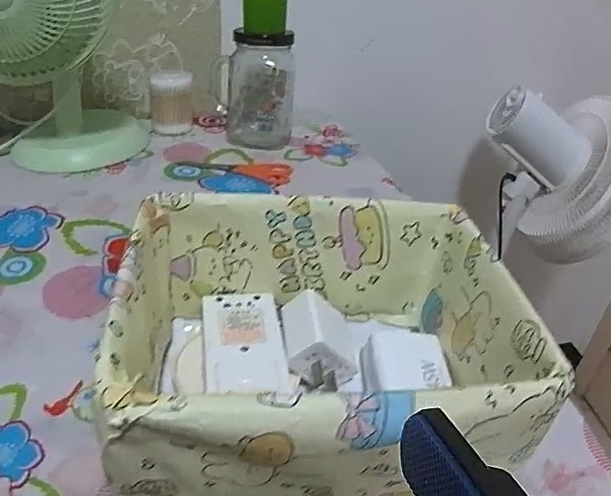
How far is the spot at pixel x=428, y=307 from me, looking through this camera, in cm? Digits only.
33.1
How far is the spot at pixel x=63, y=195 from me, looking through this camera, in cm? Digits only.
47.2
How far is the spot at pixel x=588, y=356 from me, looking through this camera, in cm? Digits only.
128.9
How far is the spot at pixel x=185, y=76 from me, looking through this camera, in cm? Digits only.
61.3
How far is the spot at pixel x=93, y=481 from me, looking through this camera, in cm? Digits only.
22.7
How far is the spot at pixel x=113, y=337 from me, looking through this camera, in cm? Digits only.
18.3
